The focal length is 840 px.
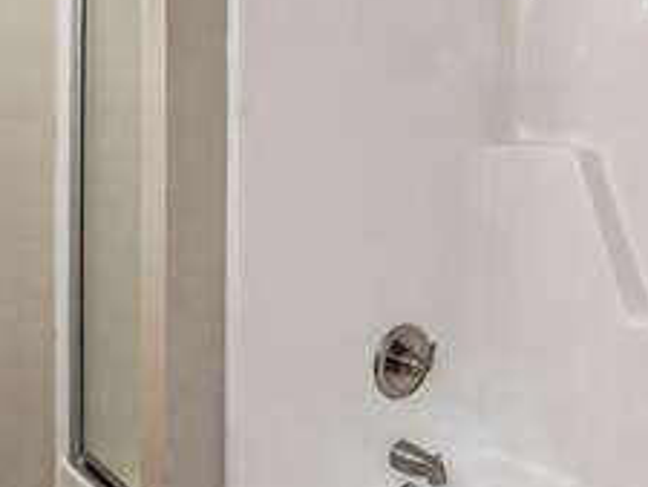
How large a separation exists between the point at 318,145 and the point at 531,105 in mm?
574

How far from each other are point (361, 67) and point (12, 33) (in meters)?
1.27

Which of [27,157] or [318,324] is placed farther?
[27,157]

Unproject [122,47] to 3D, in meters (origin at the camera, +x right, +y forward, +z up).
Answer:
(-0.55, 2.35, 0.55)

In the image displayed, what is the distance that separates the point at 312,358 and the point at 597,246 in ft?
2.09

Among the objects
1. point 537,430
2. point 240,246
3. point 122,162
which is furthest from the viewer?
point 122,162

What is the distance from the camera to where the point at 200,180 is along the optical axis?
161 centimetres

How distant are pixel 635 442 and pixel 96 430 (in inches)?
61.0

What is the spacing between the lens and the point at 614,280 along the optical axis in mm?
1715

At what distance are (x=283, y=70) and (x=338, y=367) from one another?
619mm

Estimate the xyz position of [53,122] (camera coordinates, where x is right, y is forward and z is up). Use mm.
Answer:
(-799, 2582, 375)

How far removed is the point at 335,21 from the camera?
1.69m

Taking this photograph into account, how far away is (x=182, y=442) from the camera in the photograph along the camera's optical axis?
1653mm

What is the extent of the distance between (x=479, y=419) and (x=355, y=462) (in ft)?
1.16

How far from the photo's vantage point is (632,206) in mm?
1722

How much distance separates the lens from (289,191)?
65.9 inches

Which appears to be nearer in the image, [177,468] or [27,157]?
[177,468]

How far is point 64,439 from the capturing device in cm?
269

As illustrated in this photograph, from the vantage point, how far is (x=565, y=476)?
1853 millimetres

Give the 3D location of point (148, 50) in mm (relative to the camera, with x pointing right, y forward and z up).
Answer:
(-329, 1605, 373)

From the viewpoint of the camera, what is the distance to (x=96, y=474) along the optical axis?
8.36ft

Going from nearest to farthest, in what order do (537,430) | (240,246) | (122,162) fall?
1. (240,246)
2. (537,430)
3. (122,162)

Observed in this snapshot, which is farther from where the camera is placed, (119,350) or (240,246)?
(119,350)
